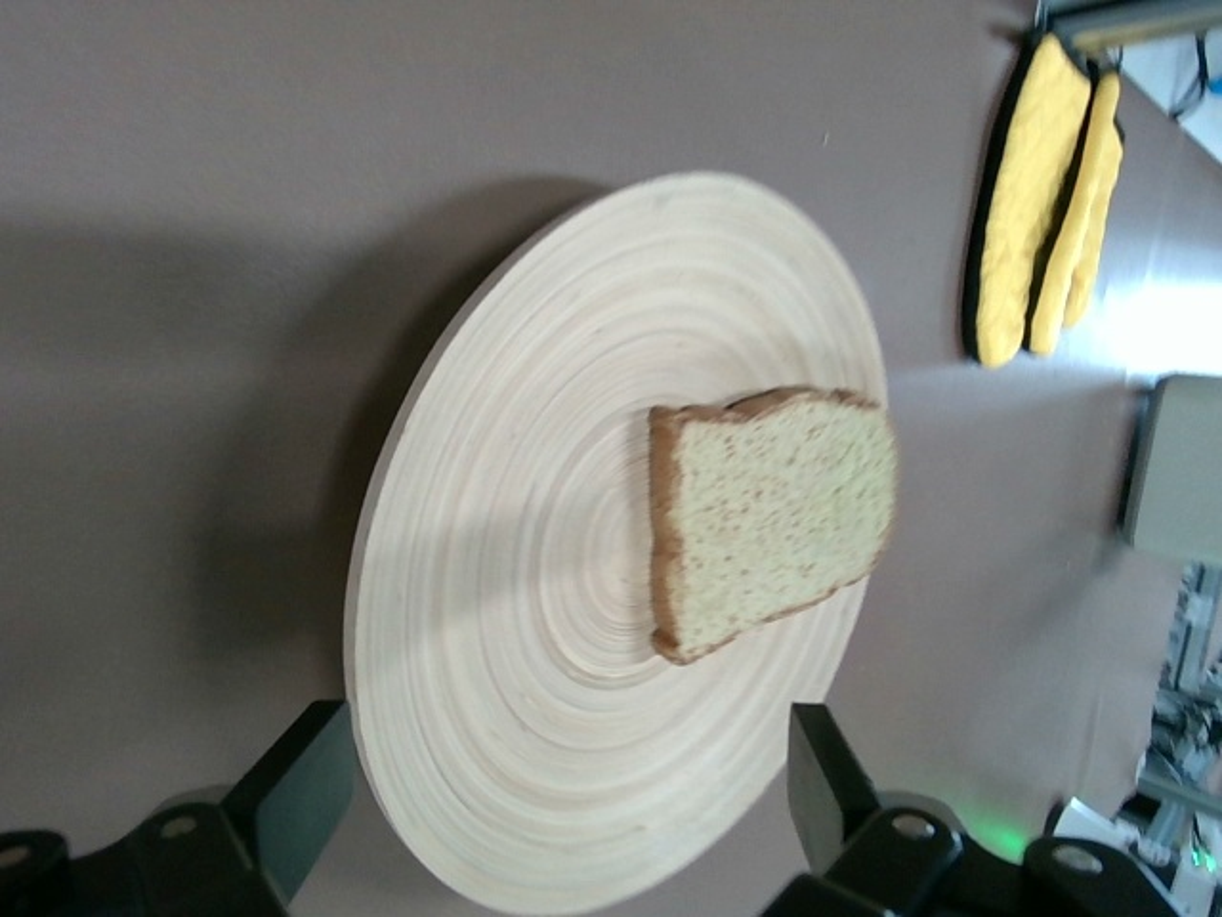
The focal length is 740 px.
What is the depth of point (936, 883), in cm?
9.5
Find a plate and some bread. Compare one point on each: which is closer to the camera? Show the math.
Plate: at (554, 765), depth ~ 30.7 cm
Bread: at (770, 486), depth ~ 34.5 cm
Comparison: 30.7 < 34.5
Answer: plate
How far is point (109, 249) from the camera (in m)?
0.187
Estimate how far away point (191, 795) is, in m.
0.219
